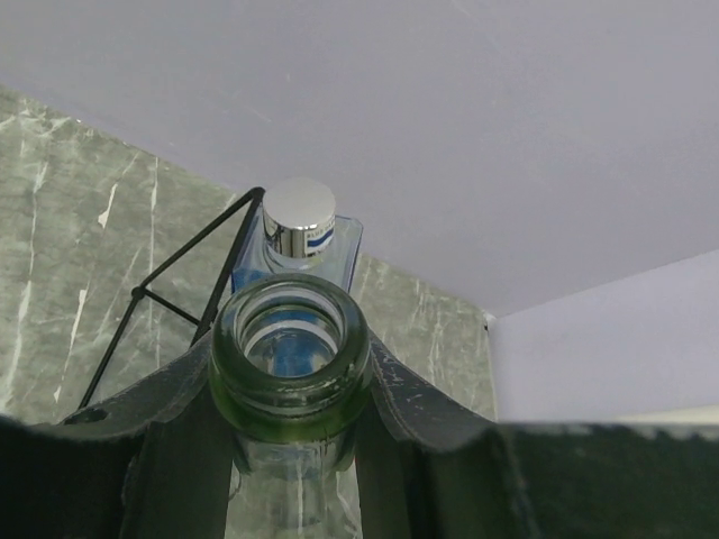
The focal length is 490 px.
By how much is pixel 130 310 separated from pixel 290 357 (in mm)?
335

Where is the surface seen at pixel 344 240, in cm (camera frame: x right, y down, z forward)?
(-0.8, -1.5, 25.2)

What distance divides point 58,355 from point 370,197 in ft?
1.16

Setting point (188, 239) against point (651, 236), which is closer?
point (188, 239)

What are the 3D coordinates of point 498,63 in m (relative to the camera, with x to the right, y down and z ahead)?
(0.114, -0.170, 0.410)

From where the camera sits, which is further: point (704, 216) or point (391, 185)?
point (704, 216)

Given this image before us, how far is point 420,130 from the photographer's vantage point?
1.556ft

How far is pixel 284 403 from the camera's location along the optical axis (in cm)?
10.1

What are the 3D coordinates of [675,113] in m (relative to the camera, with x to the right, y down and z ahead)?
(0.288, -0.142, 0.464)

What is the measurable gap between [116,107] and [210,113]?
0.09 meters

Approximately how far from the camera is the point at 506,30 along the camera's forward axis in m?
0.38

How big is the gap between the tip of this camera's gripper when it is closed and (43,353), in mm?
301

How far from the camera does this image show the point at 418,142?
0.49 m

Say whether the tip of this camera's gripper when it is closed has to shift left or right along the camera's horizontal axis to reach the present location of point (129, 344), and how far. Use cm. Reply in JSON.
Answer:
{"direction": "left", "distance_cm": 17.7}

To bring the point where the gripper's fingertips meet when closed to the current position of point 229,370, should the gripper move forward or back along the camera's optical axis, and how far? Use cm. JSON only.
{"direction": "back", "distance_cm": 4.9}

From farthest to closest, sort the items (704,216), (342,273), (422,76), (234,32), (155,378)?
(704,216), (422,76), (234,32), (342,273), (155,378)

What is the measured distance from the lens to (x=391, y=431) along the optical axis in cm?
7.0

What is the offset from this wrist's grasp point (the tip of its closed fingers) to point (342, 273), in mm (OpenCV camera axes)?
(9, -16, 94)

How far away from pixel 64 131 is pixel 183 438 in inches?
17.49

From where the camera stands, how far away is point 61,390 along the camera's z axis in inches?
13.68

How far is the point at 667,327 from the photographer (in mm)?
676

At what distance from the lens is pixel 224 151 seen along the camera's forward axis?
48.7cm

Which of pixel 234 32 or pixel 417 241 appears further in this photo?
pixel 417 241

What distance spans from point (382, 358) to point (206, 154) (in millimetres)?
436

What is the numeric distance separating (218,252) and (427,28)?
28.4cm

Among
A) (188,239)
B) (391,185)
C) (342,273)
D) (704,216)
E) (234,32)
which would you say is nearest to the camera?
(342,273)

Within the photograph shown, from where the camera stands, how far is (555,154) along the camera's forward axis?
510 mm
